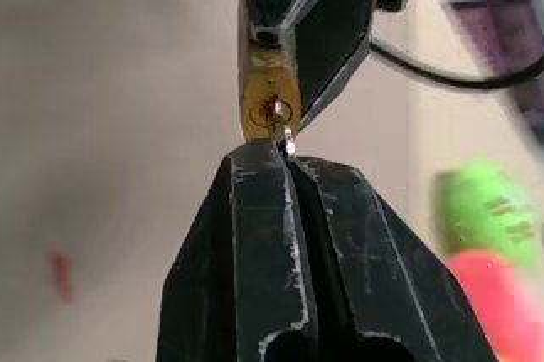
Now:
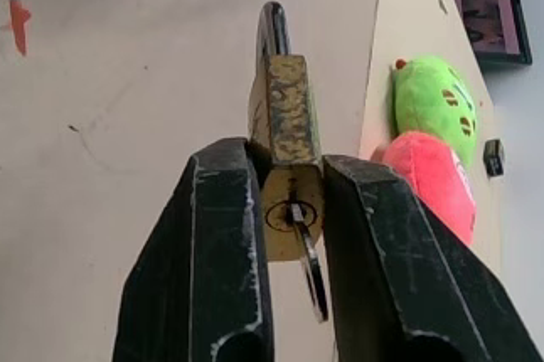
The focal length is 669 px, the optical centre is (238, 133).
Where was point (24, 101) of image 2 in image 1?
[64, 326]
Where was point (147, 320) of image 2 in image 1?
on the gripper
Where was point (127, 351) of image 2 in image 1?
on the gripper
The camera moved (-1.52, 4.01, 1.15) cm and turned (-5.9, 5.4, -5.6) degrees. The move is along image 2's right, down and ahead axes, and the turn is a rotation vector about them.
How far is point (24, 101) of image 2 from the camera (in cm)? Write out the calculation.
In image 1: (64, 326)
Lens distortion: small
Corrected for the turn = (64, 326) rotated by (5.9, -5.4, 5.6) degrees = (-15, 237)
Shift in y = 237 − 101 = 136 px
Pixels from centre = 237 − 133 = 104 px
Depth = (focal length × move down − pixels from centre × move ahead) / shift = (669 × 4.01 − 104 × 1.15) / 136 = (2682.69 − 119.6) / 136 = 2563.09 / 136 = 18.8 cm
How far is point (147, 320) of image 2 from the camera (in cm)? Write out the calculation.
In image 1: it moves with the camera, so can't triangulate
Estimated depth ≈ 6.8 cm
